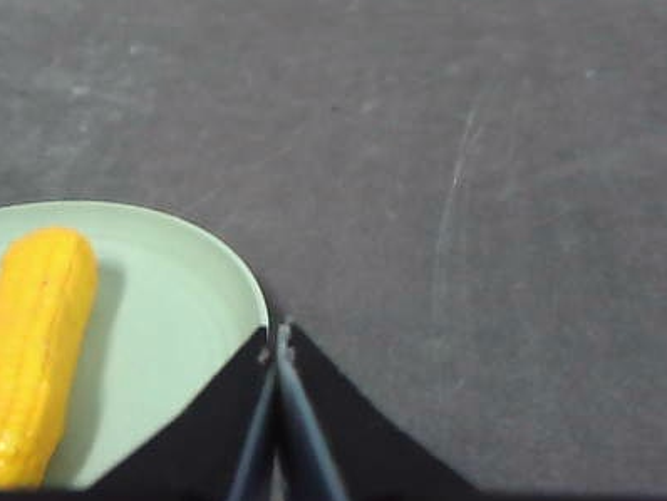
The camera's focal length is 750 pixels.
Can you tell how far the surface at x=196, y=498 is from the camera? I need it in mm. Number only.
65
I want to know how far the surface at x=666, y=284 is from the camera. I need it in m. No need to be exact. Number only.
0.37
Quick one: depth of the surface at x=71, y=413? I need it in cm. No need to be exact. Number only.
29
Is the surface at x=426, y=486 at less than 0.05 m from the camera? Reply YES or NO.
NO
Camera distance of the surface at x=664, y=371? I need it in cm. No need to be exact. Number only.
33
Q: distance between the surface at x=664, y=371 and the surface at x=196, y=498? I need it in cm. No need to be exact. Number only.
30
